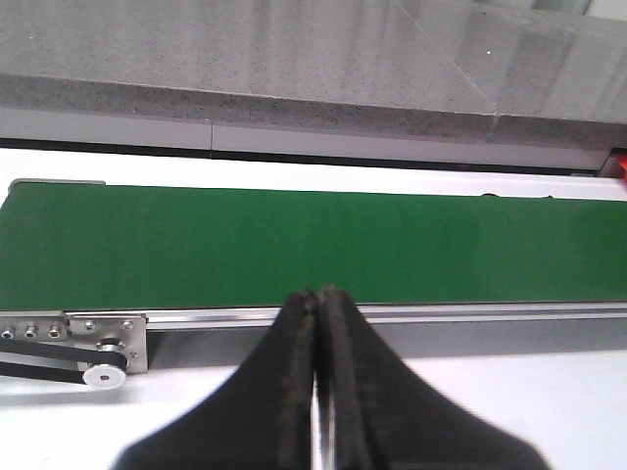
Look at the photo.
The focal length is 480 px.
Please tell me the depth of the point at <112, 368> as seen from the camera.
13.1 in.
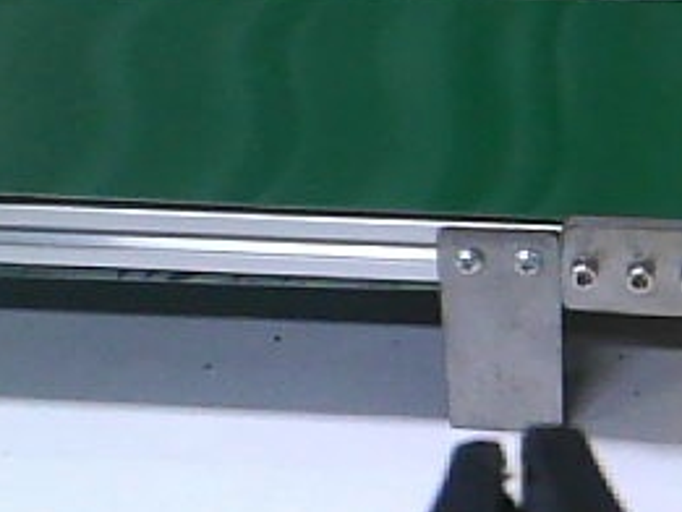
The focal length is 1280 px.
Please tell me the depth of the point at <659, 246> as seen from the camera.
12.8 in.
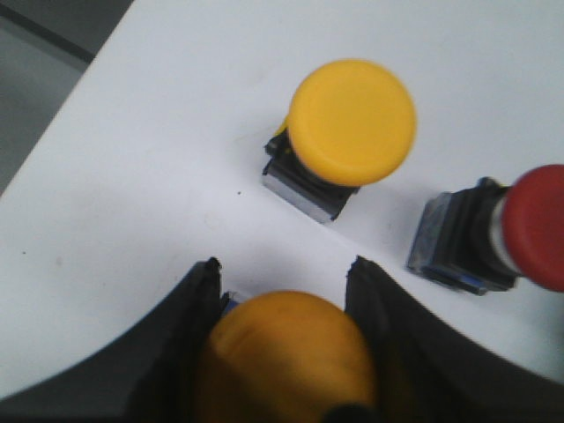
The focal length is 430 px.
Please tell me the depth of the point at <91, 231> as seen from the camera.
7.3 in.
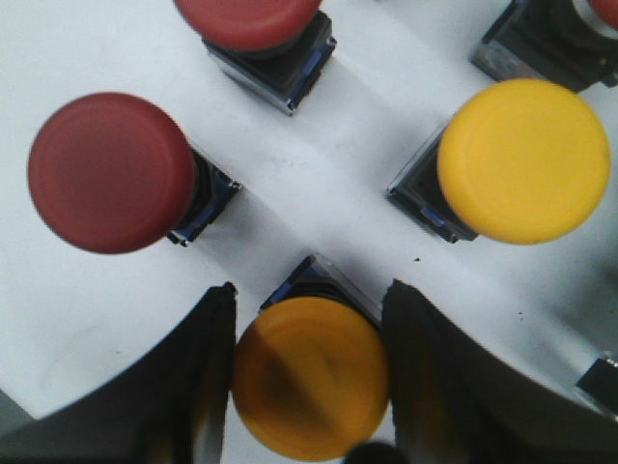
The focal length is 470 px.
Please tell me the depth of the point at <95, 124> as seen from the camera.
4.3 in.
